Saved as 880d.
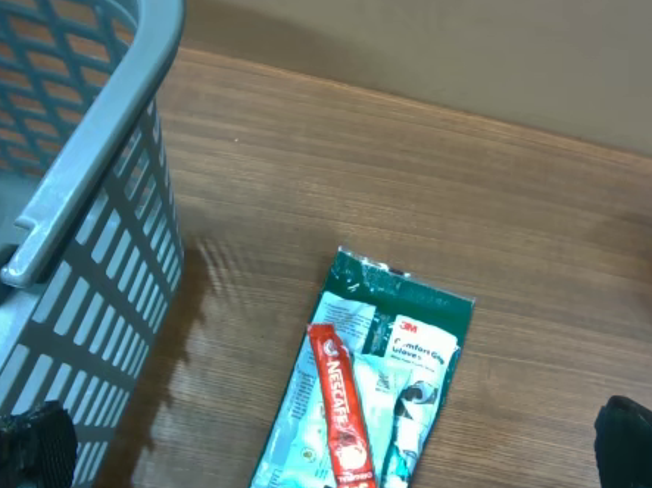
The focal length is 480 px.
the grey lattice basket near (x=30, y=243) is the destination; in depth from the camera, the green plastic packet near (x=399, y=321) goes closer
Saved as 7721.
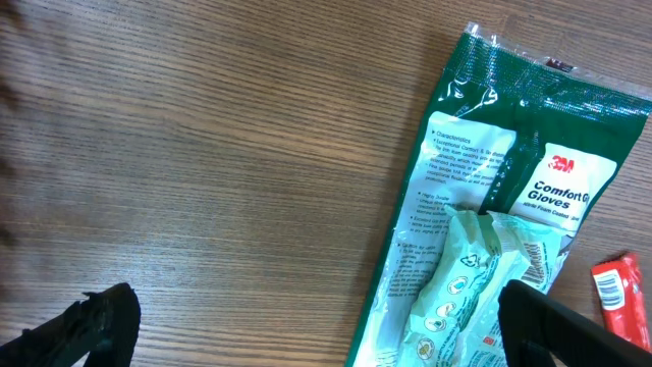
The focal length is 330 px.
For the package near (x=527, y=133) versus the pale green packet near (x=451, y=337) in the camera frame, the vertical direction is up.
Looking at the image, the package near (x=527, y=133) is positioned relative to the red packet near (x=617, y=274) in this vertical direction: up.
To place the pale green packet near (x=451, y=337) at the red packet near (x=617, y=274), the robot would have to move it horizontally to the right in the image.
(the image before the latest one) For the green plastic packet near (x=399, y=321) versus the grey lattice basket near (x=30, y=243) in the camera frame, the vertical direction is down.
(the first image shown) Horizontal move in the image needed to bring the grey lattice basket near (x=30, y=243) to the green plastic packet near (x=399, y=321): right.
